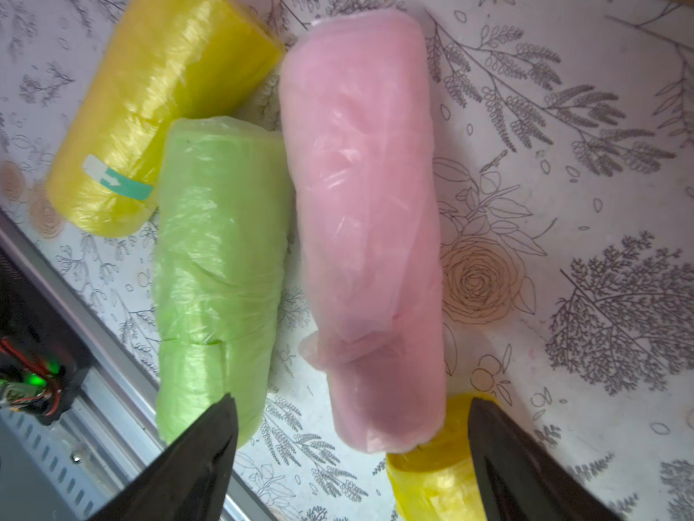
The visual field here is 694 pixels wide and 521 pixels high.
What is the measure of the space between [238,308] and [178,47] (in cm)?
10.5

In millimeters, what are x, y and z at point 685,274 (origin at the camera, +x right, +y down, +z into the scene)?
(134, 5, 114)

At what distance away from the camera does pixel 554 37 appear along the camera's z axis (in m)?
0.117

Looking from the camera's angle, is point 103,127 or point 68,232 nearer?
point 103,127

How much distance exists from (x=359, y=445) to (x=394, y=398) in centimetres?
2.2

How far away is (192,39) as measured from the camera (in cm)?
11.9

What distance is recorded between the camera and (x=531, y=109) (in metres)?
0.122

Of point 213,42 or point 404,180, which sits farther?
point 213,42

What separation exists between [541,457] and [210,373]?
0.395 ft

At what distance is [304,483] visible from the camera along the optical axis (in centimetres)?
17.5

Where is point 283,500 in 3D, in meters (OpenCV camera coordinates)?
(-0.039, 0.137, 0.181)

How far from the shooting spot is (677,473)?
0.404 ft

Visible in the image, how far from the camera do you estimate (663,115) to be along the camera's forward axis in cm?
11.0

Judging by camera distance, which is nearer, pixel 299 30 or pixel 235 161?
pixel 235 161

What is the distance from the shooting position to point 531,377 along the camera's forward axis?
134mm

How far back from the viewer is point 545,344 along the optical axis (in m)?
0.131

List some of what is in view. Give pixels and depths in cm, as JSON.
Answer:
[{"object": "mat", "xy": [615, 270], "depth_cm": 12.1}, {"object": "pink roll", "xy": [362, 225], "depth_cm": 9.8}, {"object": "green roll", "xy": [218, 270], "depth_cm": 11.9}, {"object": "yellow roll", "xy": [429, 473], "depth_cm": 11.2}]

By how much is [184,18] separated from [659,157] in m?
0.196
